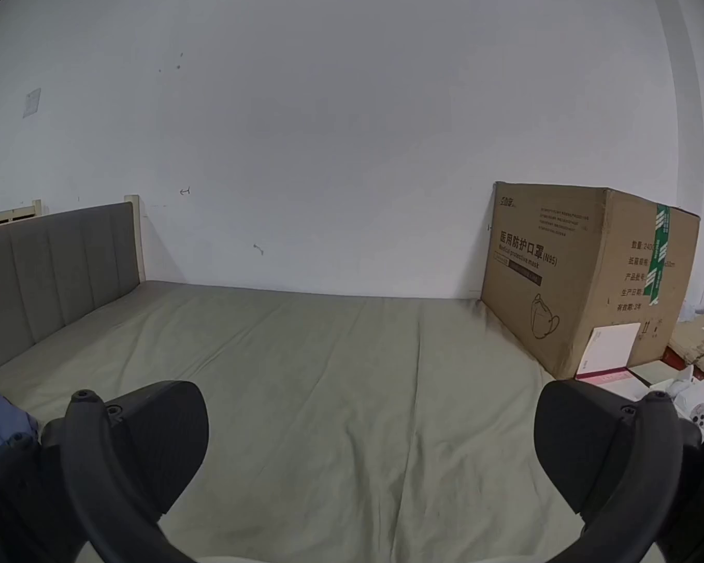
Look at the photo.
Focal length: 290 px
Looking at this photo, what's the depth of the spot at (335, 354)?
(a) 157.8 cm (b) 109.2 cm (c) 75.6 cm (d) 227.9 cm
c
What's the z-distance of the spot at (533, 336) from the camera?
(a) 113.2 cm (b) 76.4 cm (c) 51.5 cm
b
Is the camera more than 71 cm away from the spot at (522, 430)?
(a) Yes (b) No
b
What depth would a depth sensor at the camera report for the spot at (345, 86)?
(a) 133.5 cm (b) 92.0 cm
b
